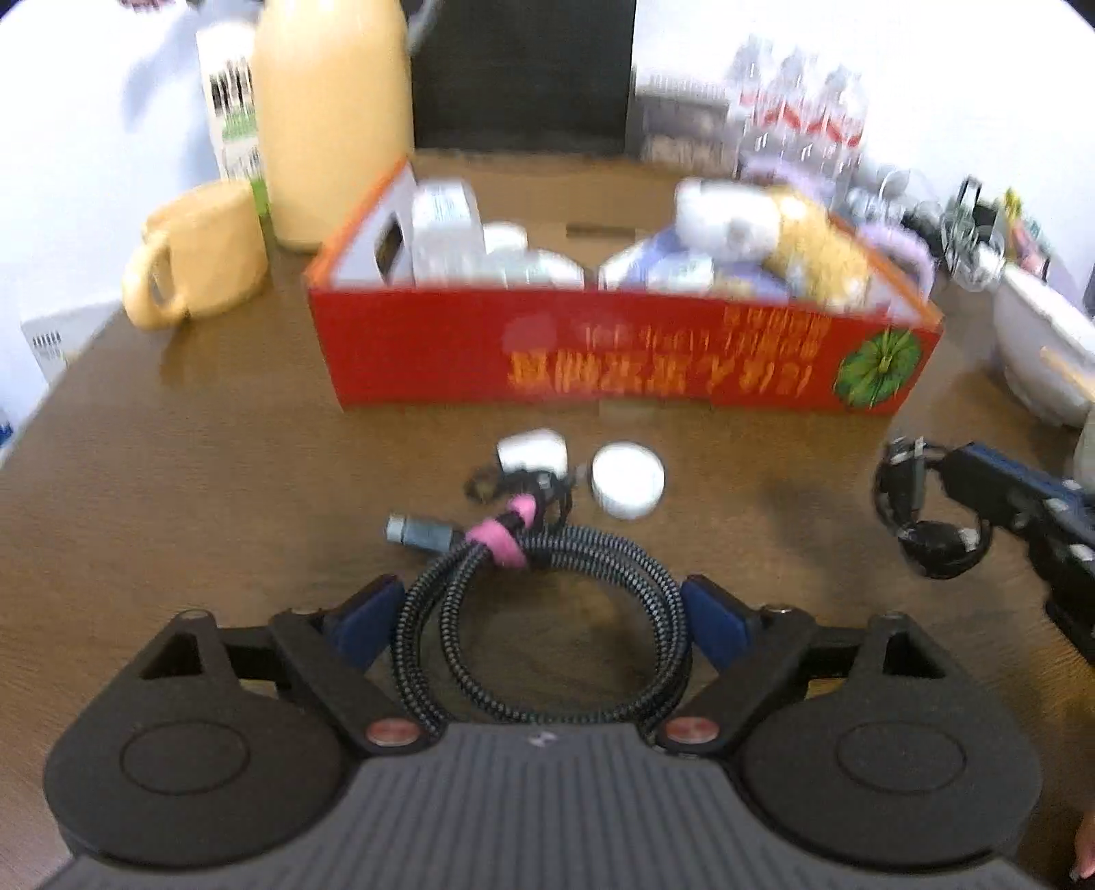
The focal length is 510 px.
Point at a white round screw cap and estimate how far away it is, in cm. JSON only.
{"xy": [627, 479], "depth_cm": 20.9}
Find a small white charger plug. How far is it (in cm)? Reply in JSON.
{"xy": [530, 448], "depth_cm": 21.6}
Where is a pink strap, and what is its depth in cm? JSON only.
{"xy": [499, 543], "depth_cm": 16.7}
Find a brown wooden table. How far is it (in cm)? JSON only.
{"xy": [206, 444], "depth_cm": 22.5}
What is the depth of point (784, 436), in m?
0.248
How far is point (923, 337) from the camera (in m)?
0.219
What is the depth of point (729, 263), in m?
0.291
